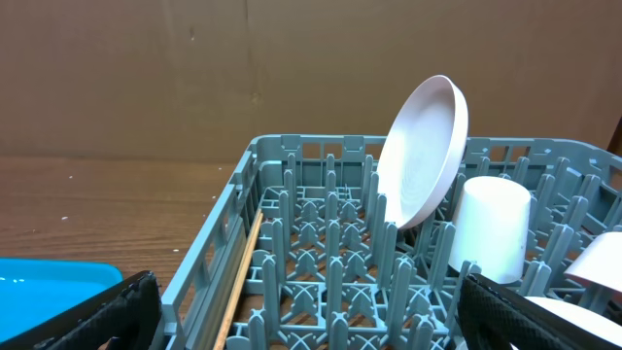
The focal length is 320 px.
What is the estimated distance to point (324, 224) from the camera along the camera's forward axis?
43.1 centimetres

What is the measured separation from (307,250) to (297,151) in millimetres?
153

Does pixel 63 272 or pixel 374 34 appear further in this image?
pixel 374 34

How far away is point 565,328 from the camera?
0.201 ft

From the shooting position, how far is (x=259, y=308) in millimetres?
317

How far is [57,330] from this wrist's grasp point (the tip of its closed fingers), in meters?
0.059

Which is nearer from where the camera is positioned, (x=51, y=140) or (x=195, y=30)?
(x=195, y=30)

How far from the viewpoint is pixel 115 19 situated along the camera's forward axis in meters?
0.577

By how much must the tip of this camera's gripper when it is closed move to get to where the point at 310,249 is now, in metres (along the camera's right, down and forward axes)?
(0.003, 0.062, 0.311)

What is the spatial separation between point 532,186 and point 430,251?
0.239m

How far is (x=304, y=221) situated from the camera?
0.434 metres

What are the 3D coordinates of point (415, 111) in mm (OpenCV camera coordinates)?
(139, -81, 408)

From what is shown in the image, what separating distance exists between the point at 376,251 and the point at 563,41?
1.570 ft

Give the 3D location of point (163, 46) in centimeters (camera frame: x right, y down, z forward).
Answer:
(-27.0, -23.8, 58.5)

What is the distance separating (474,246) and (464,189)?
55 millimetres

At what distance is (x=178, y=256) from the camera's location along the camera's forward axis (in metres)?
0.389

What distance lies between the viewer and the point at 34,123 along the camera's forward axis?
2.279 ft

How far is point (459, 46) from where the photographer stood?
529 millimetres

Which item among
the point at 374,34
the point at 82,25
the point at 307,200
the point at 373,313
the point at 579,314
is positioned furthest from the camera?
the point at 82,25

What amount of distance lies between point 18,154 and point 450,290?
920 millimetres

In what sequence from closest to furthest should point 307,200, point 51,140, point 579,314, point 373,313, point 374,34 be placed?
point 579,314
point 373,313
point 307,200
point 374,34
point 51,140

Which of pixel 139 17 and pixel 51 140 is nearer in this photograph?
pixel 139 17

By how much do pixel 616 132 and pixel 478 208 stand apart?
499 mm

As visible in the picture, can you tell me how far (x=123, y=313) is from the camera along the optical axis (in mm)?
77

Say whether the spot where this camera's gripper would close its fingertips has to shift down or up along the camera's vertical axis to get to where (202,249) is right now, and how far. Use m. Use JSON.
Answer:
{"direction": "down", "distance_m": 0.022}

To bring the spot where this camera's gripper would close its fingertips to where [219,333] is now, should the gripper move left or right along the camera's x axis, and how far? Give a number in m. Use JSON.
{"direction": "left", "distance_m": 0.073}

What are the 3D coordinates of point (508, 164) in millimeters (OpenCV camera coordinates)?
(296, -13, 462)
